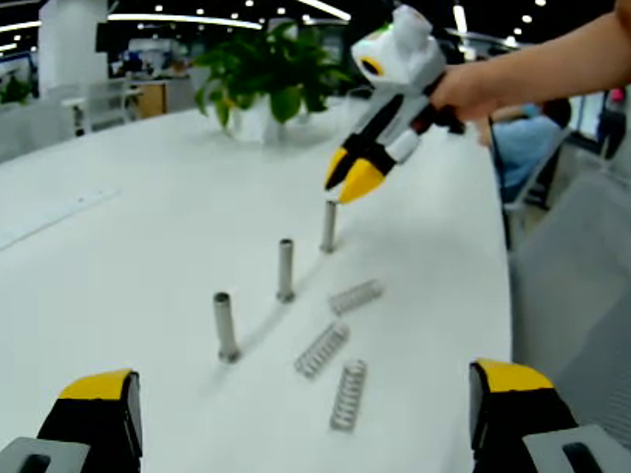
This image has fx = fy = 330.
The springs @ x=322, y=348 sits 0.242 m from the camera.
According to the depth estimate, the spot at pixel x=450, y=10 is 4.330 m from the camera.
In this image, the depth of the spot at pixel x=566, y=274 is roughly 0.259 m.
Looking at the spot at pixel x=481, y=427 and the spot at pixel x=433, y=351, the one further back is the spot at pixel x=433, y=351.
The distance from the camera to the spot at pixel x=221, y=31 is 5.103 m.
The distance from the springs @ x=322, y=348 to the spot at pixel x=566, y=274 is 0.253 m.
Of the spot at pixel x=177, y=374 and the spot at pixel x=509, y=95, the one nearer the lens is the spot at pixel x=177, y=374.
